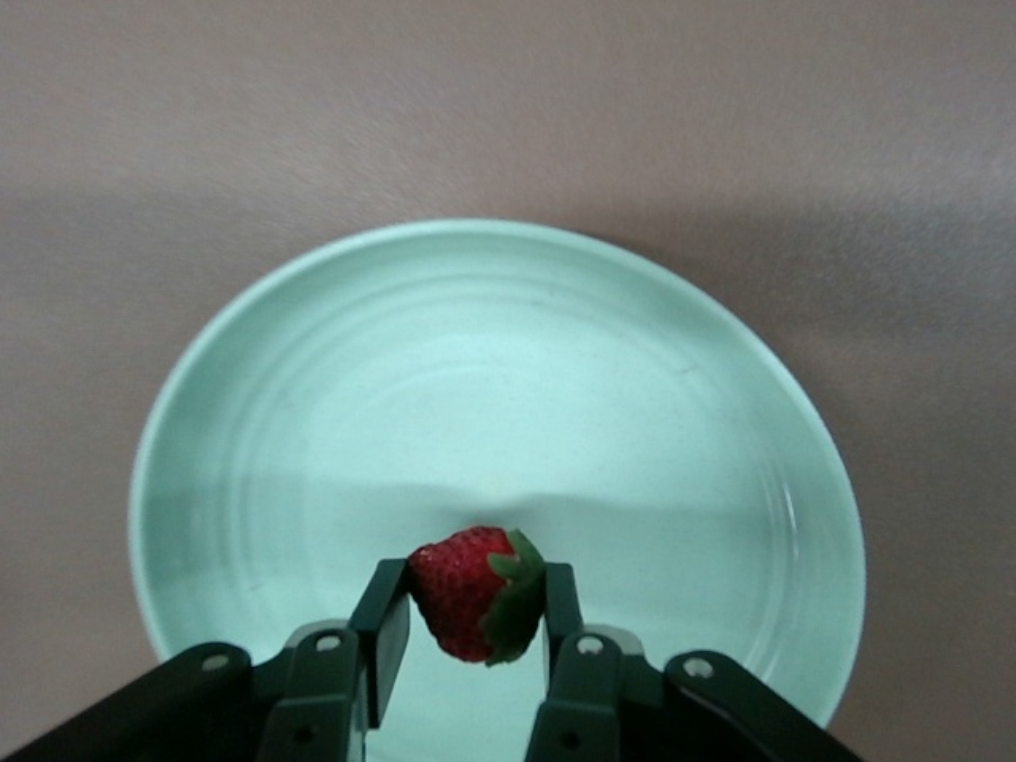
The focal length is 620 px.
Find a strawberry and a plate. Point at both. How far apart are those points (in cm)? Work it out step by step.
Strawberry: at (473, 580), depth ~ 14.1 cm
Plate: at (421, 381), depth ~ 17.6 cm
Gap across the image ~ 4.9 cm
Depth gap = 17.6 - 14.1 = 3.5 cm
Distance = sqrt(gap across the image**2 + depth gap**2) = sqrt(4.9**2 + 3.5**2) = 6.0 cm
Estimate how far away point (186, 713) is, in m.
0.097
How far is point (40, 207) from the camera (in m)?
0.181
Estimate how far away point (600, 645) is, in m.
0.117
